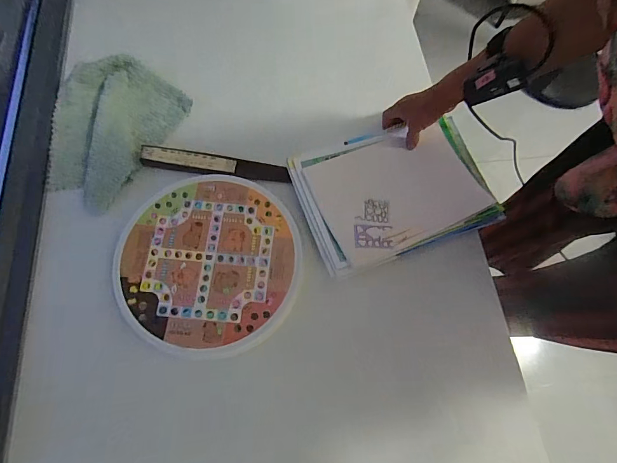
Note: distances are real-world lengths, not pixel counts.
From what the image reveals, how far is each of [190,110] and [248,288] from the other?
1.119ft

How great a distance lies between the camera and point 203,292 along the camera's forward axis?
0.53 metres

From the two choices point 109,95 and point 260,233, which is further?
point 109,95

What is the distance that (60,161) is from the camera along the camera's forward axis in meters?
0.60

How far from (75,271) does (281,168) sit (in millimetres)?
362

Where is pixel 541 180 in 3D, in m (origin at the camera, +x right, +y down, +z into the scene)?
(0.433, -0.096, 0.668)

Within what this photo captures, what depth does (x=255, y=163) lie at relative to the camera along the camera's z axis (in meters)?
0.61

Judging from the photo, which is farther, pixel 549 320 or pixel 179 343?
pixel 549 320

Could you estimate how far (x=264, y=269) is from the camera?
54.5 centimetres

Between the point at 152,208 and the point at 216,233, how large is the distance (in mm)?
112

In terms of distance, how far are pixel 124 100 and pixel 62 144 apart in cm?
12.6

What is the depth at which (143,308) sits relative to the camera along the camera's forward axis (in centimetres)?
51.9

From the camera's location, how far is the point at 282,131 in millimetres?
651

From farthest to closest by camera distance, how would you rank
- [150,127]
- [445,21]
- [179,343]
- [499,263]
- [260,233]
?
1. [445,21]
2. [499,263]
3. [150,127]
4. [260,233]
5. [179,343]

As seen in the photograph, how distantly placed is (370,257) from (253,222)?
0.19 meters

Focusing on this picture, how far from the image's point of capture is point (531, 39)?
1.290 ft

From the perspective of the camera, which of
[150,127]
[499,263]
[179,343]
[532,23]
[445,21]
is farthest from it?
[445,21]

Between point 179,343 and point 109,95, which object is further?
point 109,95

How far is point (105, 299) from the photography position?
1.872ft

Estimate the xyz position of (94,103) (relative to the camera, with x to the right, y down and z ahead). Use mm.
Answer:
(-378, -226, 633)

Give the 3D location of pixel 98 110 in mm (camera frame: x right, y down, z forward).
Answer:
(-370, -212, 628)

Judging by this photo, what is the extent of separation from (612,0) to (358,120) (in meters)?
0.39

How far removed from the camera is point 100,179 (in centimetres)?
58.1
